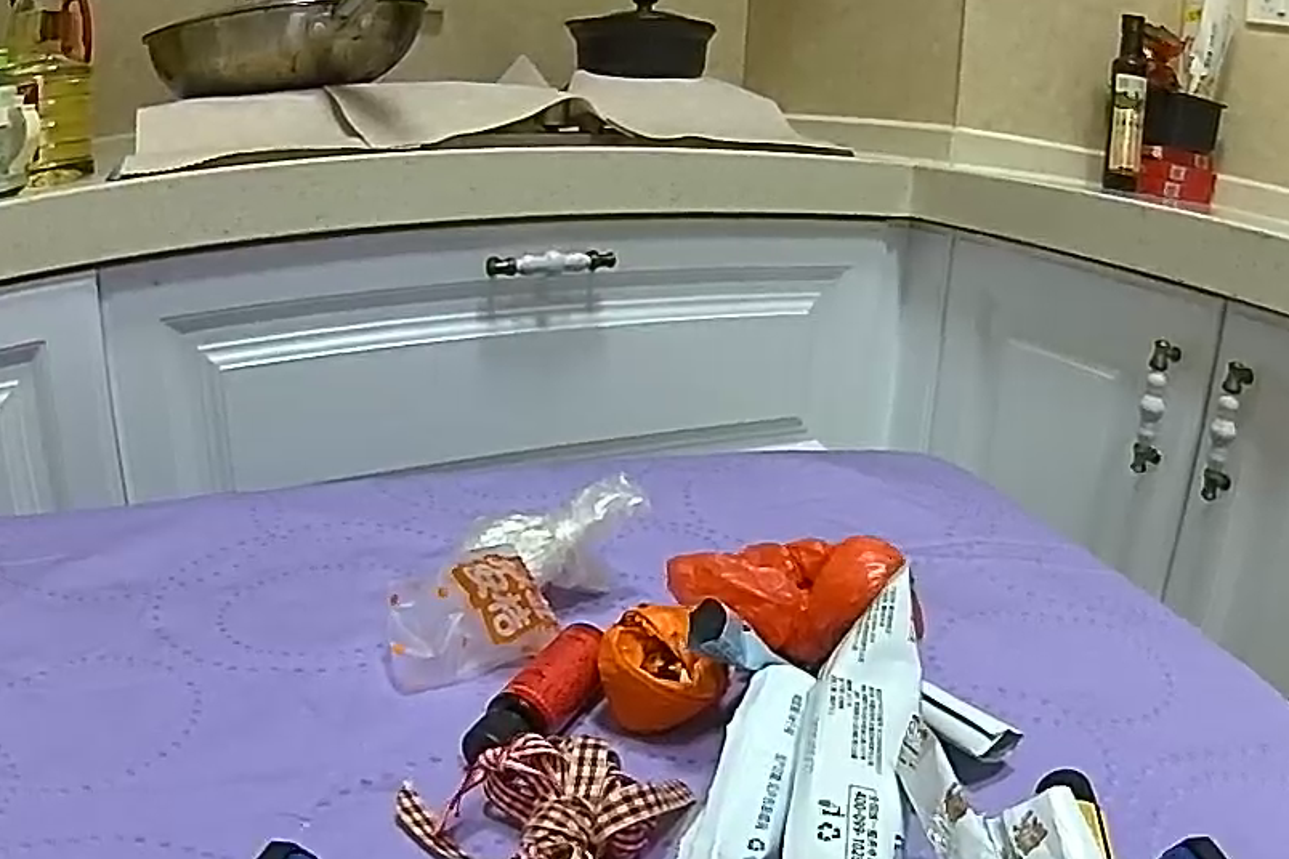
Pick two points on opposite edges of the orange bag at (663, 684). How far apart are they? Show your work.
Real size: about 4.3 cm
Edges: (618, 620), (690, 722)
Size in the image = sqrt((690 - 618)^2 + (722 - 620)^2) = 125 px
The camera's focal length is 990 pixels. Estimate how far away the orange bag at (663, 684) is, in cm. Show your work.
Depth = focal length * real size / size in the image = 990 * 4.3 / 125 = 34.1 cm
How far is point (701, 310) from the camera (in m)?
0.946
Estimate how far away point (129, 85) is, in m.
0.992
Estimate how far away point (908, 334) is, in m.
1.079
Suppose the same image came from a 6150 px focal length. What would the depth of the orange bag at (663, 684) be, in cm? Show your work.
Depth = focal length * real size / size in the image = 6150 * 4.3 / 125 = 211.6 cm
